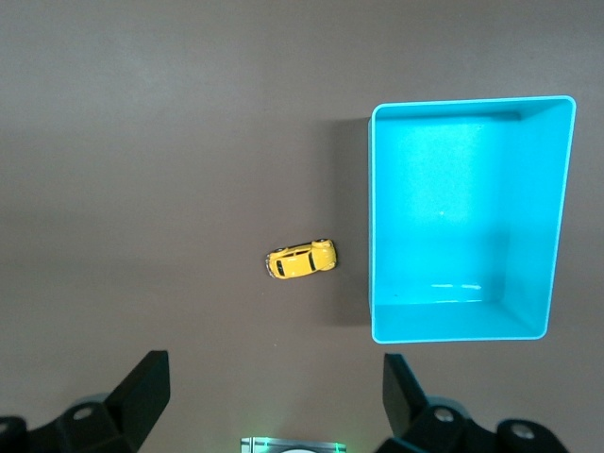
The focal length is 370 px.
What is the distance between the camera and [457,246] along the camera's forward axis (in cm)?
57.5

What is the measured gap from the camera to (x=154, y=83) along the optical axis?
53.4 centimetres

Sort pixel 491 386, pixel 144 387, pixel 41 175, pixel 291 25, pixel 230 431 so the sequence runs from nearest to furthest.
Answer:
pixel 144 387 → pixel 291 25 → pixel 41 175 → pixel 491 386 → pixel 230 431

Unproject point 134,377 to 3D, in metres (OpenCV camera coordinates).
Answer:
(-0.059, 0.052, 0.125)

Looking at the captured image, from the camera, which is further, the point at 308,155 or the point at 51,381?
the point at 51,381

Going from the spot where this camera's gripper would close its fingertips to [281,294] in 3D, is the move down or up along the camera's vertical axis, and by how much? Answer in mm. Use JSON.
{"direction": "down", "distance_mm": 52}

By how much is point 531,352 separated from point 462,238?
0.801ft

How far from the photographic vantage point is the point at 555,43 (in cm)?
50.4

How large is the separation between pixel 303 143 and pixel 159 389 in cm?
45.3

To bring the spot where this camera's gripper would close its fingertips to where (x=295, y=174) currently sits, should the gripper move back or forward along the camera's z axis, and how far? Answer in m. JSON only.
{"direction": "forward", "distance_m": 0.396}

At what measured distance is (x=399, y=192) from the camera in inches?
22.05

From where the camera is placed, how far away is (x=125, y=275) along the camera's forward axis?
0.608 metres

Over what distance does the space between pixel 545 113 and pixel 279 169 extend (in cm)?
36.1

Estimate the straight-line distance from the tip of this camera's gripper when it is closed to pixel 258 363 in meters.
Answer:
0.513

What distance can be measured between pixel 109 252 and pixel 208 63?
0.341 metres

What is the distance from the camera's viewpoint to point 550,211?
44.3 cm

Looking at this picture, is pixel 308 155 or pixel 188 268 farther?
pixel 188 268

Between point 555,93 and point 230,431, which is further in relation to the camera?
point 230,431

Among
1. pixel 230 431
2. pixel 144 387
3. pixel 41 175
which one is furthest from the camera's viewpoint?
pixel 230 431

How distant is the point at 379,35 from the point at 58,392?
2.682ft

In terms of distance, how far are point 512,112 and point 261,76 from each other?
354mm

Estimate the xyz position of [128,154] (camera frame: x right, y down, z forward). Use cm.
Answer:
(-27.0, -11.4, 56.0)

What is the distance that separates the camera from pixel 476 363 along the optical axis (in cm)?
62.4

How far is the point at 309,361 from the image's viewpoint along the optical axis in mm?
636

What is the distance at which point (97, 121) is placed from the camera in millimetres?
550

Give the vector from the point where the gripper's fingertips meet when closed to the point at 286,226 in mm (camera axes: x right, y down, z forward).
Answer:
(-17, -61, 417)

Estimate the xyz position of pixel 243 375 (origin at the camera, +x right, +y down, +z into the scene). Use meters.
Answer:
(-0.107, 0.261, 0.646)
